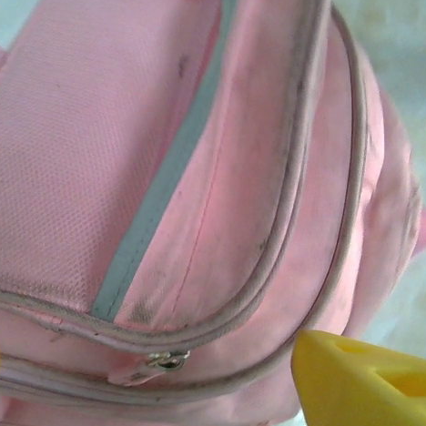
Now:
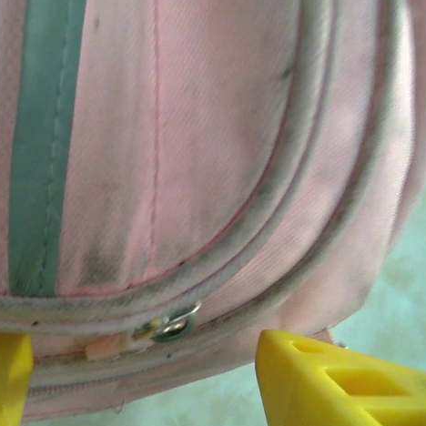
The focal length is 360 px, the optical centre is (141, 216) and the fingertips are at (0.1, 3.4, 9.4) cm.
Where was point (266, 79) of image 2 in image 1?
[253, 245]
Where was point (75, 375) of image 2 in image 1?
[91, 391]
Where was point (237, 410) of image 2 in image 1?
out of view
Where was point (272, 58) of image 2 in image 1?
[258, 236]
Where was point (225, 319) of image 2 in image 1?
[202, 385]
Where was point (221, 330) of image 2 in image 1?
[197, 393]
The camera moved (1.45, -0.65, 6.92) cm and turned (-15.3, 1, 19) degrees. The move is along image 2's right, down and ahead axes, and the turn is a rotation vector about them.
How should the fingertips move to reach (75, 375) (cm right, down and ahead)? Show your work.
In image 1: (91, 391)
Lens distortion: small
Without the rotation = (91, 391) rotated by (15.3, -1, -19) degrees = (129, 292)
Shift in y = 292 - 375 = -83 px
Pixels from centre = 292 - 216 = 76 px
Depth = (focal length * move down - pixels from centre * move ahead) / shift = (360 * (-0.65) - 76 * 6.92) / (-83) = (-234 - 525.92) / (-83) = -759.92 / (-83) = 9.2 cm
Right of the camera = (x - centre x) * depth / focal length = (75 - 141) * 9.2 / 360 = -1.7 cm
Down from the camera = (y - centre y) * depth / focal length = (375 - 216) * 9.2 / 360 = 4.1 cm
From the fingertips = (right, down, depth) - fingertips = (-1.7, 4.1, 9.2) - (0.1, 3.4, 9.4) = (-1.8, 0.7, -0.2) cm
Would the fingertips close on that exact spot? yes
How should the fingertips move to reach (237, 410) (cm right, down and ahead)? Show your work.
In image 1: out of view, so can't triangulate
Depth by eye: about 17.6 cm
Right of the camera = (x - centre x) * depth / focal length = (237 - 141) * 17.6 / 360 = 4.7 cm
Down from the camera = (y - centre y) * depth / focal length = (410 - 216) * 17.6 / 360 = 9.5 cm
From the fingertips = (right, down, depth) - fingertips = (4.7, 9.5, 17.6) - (0.1, 3.4, 9.4) = (4.6, 6.1, 8.2) cm
Would the fingertips close on that exact spot? no
